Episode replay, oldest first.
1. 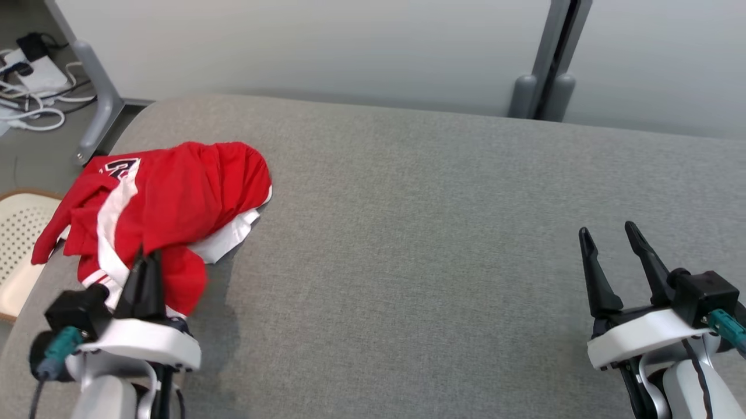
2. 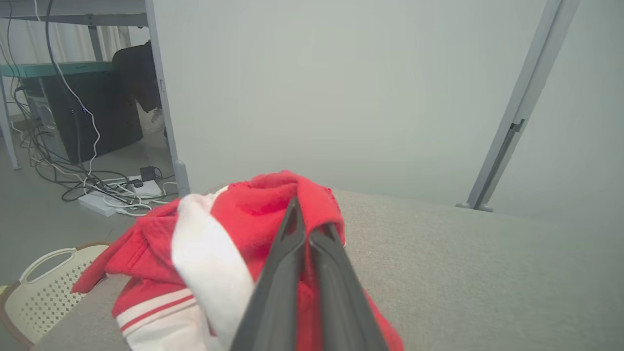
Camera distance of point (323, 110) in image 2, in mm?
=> 684 mm.
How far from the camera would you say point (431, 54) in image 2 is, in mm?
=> 578 mm.
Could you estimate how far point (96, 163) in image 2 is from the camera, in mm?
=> 1355 mm.
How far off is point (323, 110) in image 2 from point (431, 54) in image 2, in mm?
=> 301 mm.
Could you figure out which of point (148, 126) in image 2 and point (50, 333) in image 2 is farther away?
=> Point (148, 126) in image 2.
